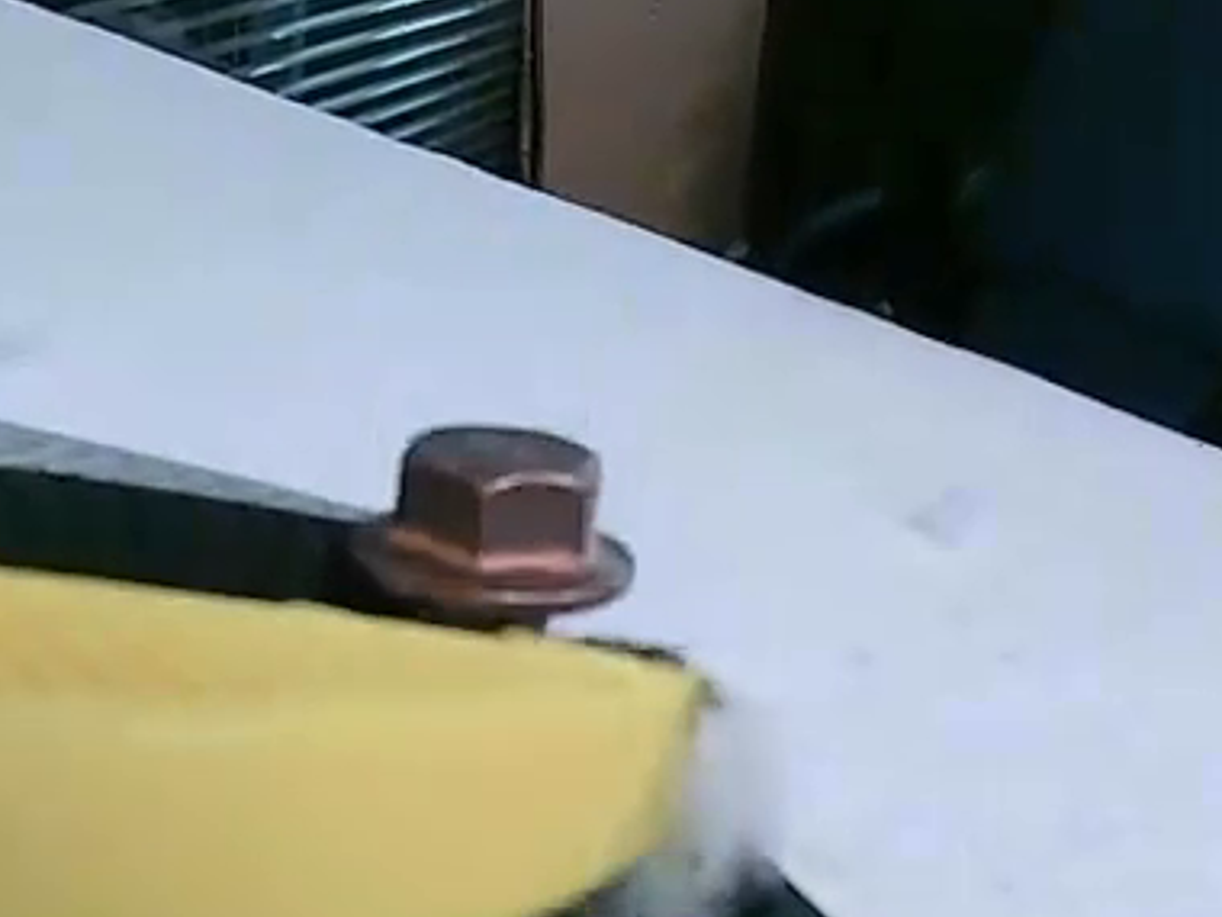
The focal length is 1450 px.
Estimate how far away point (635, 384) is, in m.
0.401
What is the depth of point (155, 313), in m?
0.408
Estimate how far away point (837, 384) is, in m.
0.412
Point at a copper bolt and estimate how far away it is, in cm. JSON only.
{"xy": [493, 538], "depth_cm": 10.2}
